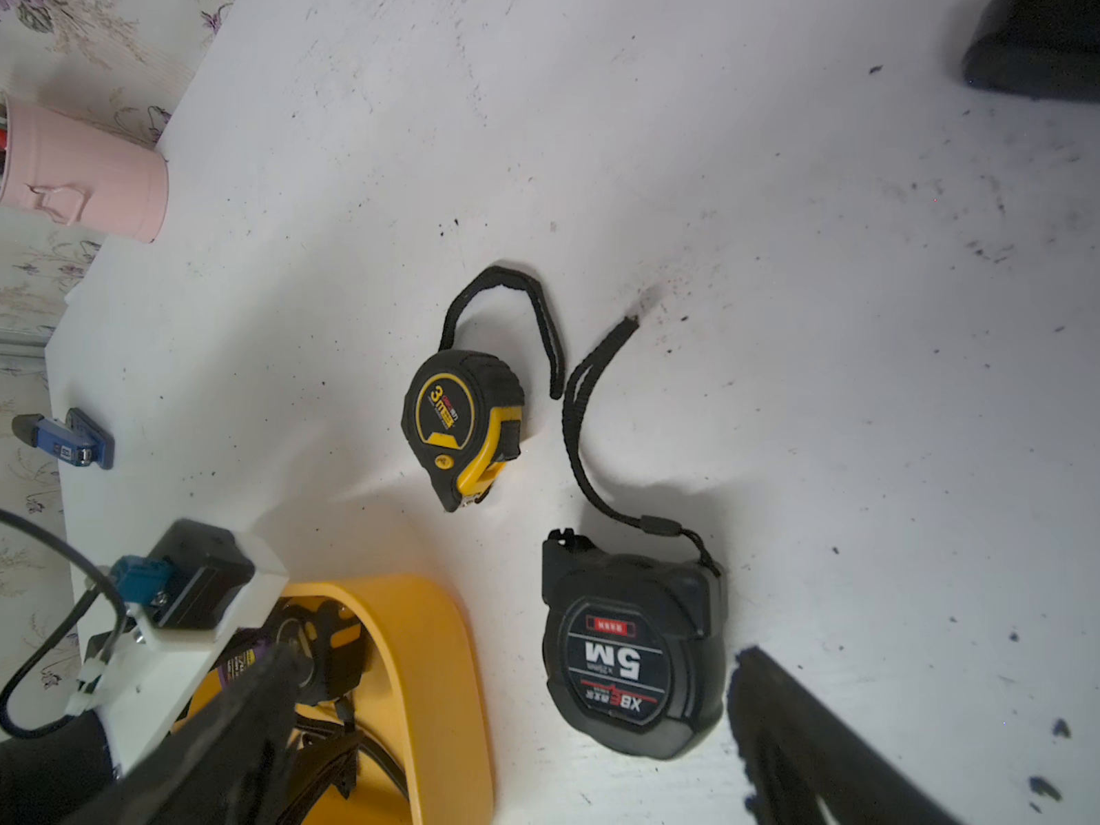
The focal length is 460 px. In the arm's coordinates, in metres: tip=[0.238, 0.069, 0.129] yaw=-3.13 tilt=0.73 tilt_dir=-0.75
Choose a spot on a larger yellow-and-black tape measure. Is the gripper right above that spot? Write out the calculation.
Larger yellow-and-black tape measure: pixel (461, 424)
Spot straight below the gripper: (642, 558)
Error right in the image ~ -0.086 m
Error up in the image ~ 0.045 m
Image right, in the arm's axes = (cos(yaw), sin(yaw)) = (cos(-3.13), sin(-3.13)) = (-1.000, -0.012)
Image up, in the arm's axes = (-sin(yaw), cos(yaw)) = (0.012, -1.000)
Move = error right * image right + error up * image up = -0.086 * (-1.000, -0.012) + 0.045 * (0.012, -1.000) = (0.087, -0.044) m
Goal = tip + move = (0.238, 0.069) + (0.087, -0.044) = (0.325, 0.025) m
Distance to move = sqrt(0.087**2 + (-0.044)**2) = 0.097 m
Lined up (within 0.02 m)? 0.097 >= 0.02, so no
